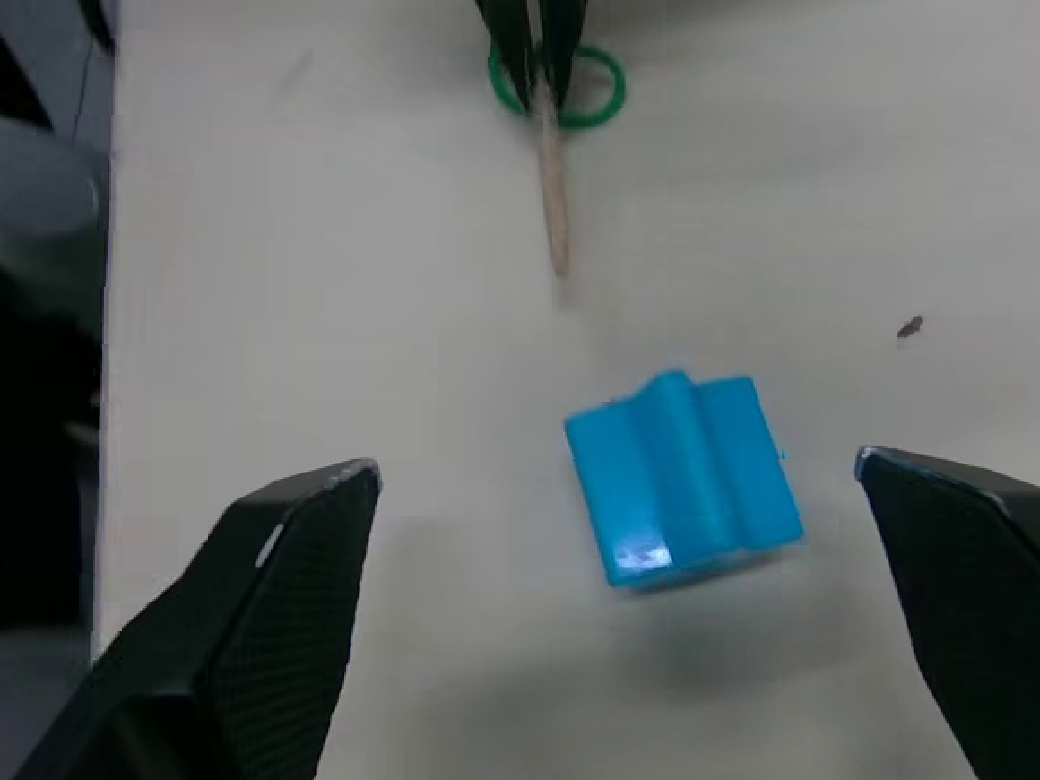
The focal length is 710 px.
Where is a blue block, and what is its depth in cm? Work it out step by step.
Location: (685, 488)
Endpoints: (589, 505), (774, 444)
Size in the image = √((774 - 589)² + (505 - 444)²) = 195 px
Real size ≈ 3.1 cm
Distance from the camera = focal length · real size / size in the image = 710 · 3.1 / 195 = 11.3 cm
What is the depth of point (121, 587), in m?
0.122
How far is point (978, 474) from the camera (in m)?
0.083
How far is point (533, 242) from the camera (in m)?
0.148
